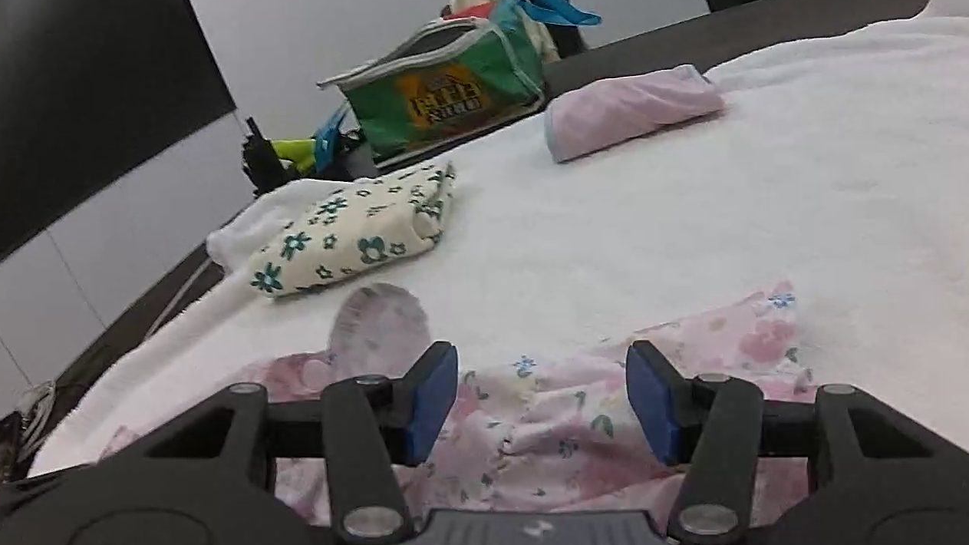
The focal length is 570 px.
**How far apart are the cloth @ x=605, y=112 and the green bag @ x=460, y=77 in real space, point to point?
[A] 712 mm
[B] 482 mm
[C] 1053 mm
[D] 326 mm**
[D]

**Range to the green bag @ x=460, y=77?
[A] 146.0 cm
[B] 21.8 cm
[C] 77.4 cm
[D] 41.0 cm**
[C]

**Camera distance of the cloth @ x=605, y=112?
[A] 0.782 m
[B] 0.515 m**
[B]

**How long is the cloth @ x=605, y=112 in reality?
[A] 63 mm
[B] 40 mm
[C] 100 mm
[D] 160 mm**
[D]

